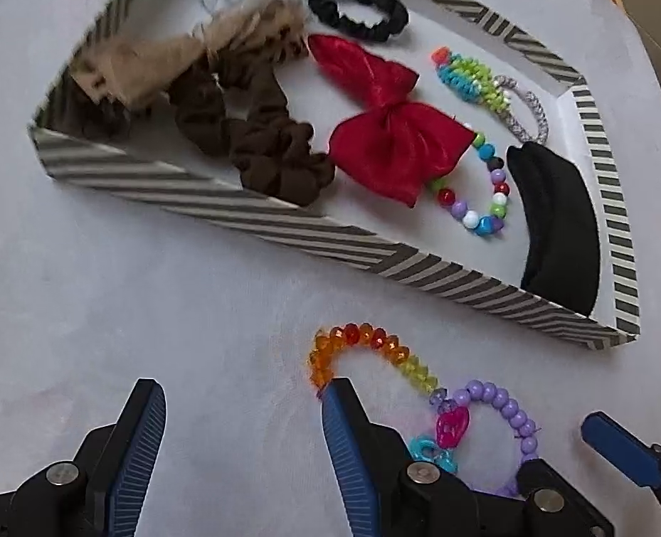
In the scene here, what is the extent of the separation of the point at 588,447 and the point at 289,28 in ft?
0.990

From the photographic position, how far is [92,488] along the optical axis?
0.214 feet

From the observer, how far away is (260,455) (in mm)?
157

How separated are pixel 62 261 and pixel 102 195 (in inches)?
1.30

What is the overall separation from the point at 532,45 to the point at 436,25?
0.272 ft

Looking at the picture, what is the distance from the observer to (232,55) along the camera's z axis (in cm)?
17.9

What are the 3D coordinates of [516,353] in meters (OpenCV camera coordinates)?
(0.103, 0.045, 0.222)

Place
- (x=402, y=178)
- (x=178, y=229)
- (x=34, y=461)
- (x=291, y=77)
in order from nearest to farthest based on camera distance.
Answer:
(x=34, y=461)
(x=178, y=229)
(x=402, y=178)
(x=291, y=77)

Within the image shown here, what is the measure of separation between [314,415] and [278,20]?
0.186 meters

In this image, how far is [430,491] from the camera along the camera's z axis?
74 millimetres

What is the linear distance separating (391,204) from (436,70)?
0.407ft

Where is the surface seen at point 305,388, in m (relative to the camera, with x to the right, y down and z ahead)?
(-0.009, 0.048, 0.172)

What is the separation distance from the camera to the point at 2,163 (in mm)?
148

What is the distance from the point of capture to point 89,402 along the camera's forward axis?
13.8 cm

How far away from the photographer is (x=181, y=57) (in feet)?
0.517

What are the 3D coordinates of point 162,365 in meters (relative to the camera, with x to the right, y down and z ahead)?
(-0.062, 0.037, 0.153)

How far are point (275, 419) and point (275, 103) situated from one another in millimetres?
134

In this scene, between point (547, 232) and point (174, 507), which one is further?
point (547, 232)

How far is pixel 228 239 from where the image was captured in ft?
0.584

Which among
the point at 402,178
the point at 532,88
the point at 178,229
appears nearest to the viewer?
the point at 178,229

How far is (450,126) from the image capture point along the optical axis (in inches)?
8.25

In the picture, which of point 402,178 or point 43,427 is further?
point 402,178
